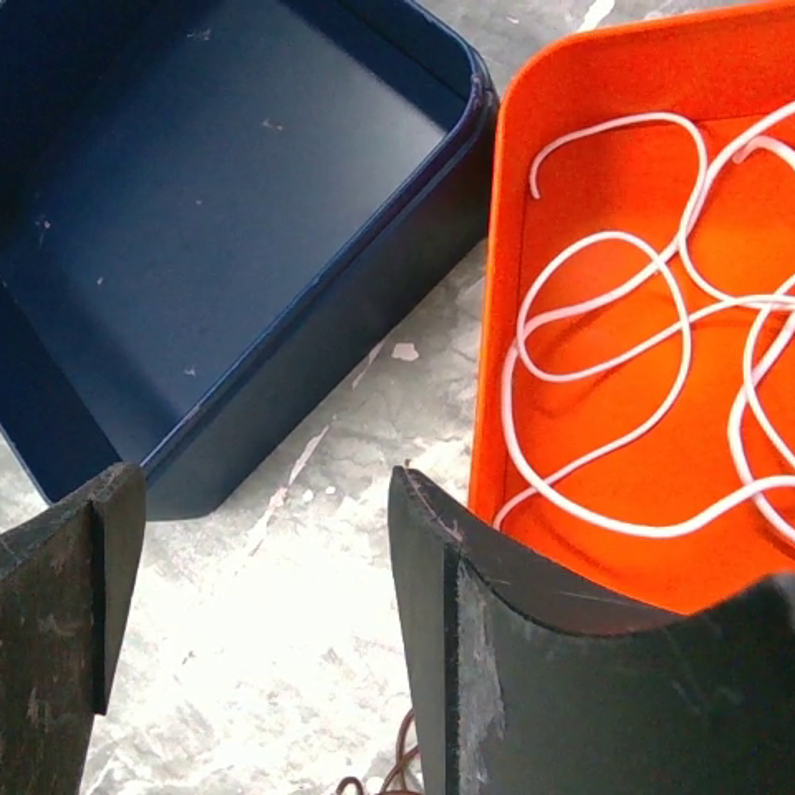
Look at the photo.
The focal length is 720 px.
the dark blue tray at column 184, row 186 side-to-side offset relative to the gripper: 4 cm to the left
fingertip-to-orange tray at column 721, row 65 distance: 16 cm
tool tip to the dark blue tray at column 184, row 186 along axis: 17 cm
